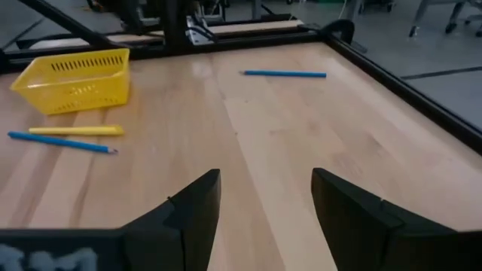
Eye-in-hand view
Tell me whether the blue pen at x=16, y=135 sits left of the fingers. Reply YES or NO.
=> YES.
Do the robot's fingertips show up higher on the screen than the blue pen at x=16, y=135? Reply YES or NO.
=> NO.
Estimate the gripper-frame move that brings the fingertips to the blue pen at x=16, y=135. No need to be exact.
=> It's 33 centimeters to the left, 6 centimeters down and 22 centimeters forward in the gripper's frame.
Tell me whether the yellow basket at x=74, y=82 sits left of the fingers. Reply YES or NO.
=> YES.
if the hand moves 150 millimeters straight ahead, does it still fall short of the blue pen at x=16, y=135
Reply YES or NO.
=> YES.
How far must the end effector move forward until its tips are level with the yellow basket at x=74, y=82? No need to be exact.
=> 26 centimeters or so.
